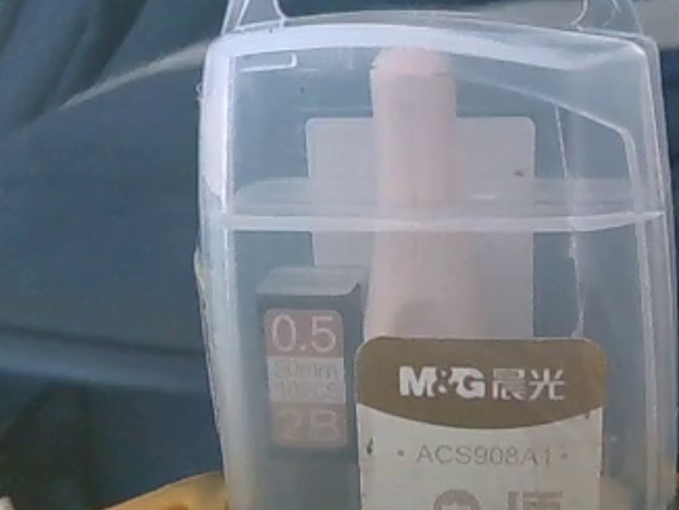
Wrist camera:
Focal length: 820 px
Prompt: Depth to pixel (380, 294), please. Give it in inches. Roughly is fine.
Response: 3 inches

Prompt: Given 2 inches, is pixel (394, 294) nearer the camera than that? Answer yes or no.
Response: no

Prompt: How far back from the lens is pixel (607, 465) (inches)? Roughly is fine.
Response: 3 inches

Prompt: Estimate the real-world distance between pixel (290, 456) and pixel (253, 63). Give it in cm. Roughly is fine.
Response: 4 centimeters

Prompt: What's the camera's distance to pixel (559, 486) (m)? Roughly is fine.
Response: 0.07 meters

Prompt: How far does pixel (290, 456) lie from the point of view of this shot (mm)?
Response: 79 millimeters

